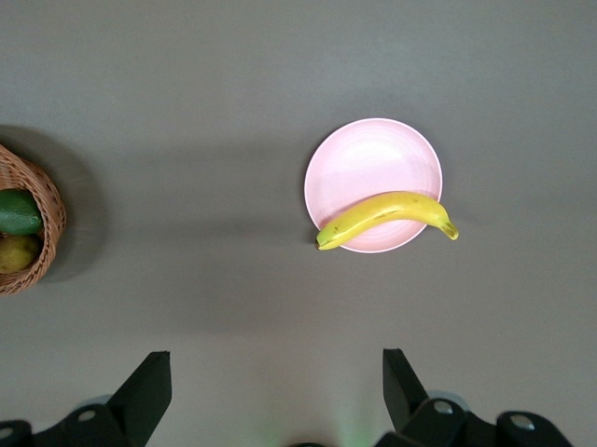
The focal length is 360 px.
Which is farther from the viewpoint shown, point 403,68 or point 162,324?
point 162,324

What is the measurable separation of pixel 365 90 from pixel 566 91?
0.281 m

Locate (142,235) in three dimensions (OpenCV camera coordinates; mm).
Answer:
(-251, 16, 570)

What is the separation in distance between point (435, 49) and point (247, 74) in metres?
0.257

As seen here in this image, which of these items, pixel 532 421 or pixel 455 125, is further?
pixel 455 125

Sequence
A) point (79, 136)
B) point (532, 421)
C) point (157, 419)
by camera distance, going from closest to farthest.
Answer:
point (532, 421) → point (157, 419) → point (79, 136)

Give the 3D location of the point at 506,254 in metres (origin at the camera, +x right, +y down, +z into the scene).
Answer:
(0.327, 0.047, 0.571)

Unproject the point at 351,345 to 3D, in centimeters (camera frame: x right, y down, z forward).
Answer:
(8.8, 21.0, 62.6)

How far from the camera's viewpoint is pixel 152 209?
1.828 feet

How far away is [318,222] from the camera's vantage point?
540mm

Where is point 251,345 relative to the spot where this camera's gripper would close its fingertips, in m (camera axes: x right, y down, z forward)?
(-0.075, 0.152, 0.465)

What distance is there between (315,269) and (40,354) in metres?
0.519

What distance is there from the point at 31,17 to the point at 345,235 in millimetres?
516

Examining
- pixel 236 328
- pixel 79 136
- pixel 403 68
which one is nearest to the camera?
pixel 403 68

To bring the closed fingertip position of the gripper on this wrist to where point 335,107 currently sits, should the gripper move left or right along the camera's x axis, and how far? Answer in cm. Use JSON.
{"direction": "right", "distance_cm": 6.0}

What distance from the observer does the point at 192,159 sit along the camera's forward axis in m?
0.534

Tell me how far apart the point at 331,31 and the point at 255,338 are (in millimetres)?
494

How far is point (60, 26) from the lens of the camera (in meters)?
0.482

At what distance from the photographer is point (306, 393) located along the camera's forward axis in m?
0.657

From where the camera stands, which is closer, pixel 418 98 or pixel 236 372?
pixel 418 98

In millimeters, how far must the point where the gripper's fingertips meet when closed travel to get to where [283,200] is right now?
399

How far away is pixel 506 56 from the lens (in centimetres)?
48.7

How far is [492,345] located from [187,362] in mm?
538

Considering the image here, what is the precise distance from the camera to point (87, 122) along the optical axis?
0.519 m

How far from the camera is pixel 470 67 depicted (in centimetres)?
49.2

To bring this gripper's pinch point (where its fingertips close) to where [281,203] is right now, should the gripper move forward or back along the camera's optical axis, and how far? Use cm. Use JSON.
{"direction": "forward", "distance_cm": 38.8}

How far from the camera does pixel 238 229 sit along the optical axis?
56.5 centimetres
